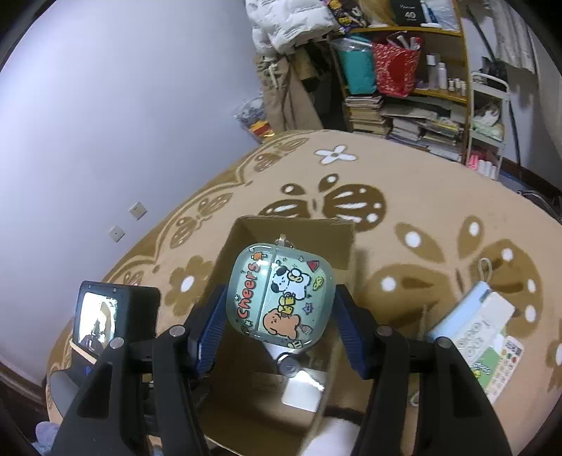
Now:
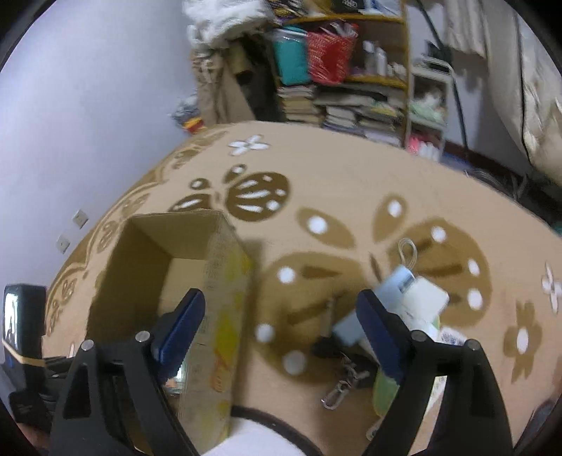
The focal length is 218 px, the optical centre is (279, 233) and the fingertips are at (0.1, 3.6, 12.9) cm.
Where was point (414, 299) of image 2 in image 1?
[489, 310]
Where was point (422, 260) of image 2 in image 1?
[494, 277]
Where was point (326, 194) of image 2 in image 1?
[417, 211]
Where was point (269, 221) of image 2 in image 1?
[369, 232]
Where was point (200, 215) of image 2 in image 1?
[326, 223]
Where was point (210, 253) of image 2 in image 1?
[350, 263]
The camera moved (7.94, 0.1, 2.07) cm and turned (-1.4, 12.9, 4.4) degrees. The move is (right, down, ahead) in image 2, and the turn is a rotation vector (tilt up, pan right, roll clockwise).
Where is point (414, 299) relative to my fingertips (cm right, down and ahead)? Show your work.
In image 1: (489, 310)
Lens distortion: too large to triangulate
Estimated depth ≈ 19.7 cm
Right of the camera ≈ 14.8 cm
Down from the camera ≈ 7.2 cm
From the fingertips = (right, down, depth) − fingertips = (14.8, 7.2, 19.7) − (0.1, 3.6, 12.9) = (14.7, 3.6, 6.8) cm
If I closed now, would that point be between the fingertips? no
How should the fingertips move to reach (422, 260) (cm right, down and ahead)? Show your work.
In image 1: (494, 277)
Lens distortion: too large to triangulate
Estimated depth ≈ 23.2 cm
Right of the camera ≈ 18.1 cm
Down from the camera ≈ 3.5 cm
From the fingertips = (right, down, depth) − fingertips = (18.1, 3.5, 23.2) − (0.1, 3.6, 12.9) = (18.0, -0.1, 10.3) cm
If I closed now, would that point be between the fingertips? no
